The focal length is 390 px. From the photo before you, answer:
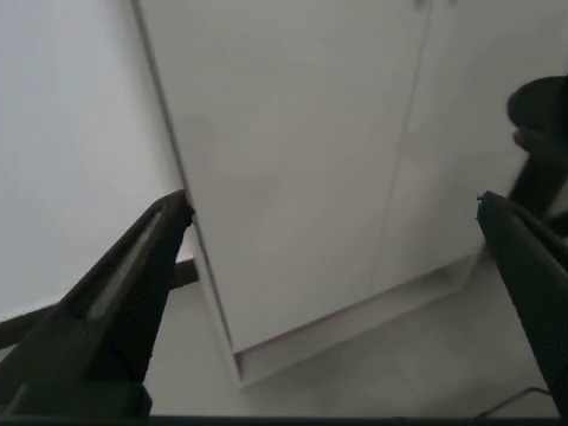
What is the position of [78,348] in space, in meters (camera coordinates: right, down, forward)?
(-0.038, 0.025, 0.072)

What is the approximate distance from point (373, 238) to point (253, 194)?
7.50 inches

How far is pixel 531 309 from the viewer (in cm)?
9.4

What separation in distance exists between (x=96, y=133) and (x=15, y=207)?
140mm

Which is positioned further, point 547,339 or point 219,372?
point 219,372

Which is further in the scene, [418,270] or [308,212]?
[418,270]

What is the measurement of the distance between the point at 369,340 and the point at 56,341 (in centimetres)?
64.9

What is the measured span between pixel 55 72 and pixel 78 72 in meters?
0.023

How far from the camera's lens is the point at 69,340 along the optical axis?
0.241 feet

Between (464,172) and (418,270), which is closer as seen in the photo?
(464,172)

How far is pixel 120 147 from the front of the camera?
49.7 centimetres

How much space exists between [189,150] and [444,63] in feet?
0.772

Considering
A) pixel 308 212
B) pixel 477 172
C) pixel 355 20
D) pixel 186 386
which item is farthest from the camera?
pixel 186 386

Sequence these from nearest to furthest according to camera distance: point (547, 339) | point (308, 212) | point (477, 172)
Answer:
point (547, 339) → point (308, 212) → point (477, 172)

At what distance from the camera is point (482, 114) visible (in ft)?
1.303

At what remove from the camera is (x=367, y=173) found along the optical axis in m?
0.375

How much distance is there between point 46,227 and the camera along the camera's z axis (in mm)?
519

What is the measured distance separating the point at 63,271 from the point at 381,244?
458 mm

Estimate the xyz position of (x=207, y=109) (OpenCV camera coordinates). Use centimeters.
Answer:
(-5.1, -6.9, 25.9)

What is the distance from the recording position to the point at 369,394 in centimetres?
59.6

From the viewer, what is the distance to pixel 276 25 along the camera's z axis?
0.246m

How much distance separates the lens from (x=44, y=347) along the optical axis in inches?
2.83

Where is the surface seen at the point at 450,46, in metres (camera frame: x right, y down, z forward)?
(0.145, -0.145, 0.323)
